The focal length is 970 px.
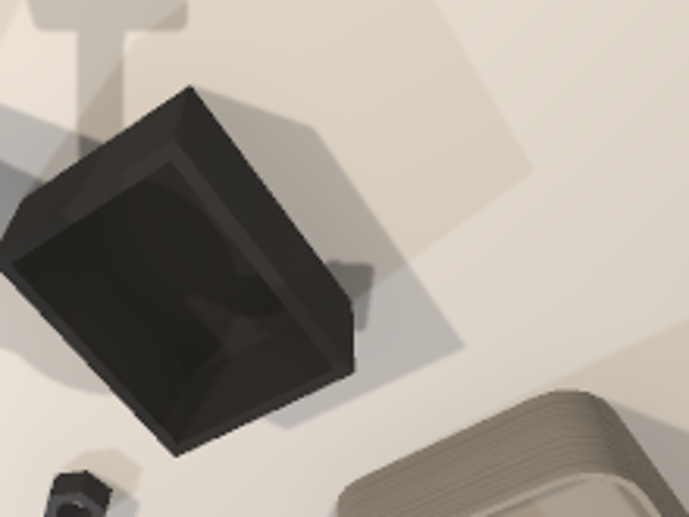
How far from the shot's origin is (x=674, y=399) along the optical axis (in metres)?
0.479

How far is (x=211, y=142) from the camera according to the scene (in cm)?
38.1

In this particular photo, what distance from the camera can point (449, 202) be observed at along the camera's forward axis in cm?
42.3

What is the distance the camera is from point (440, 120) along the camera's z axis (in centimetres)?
40.4
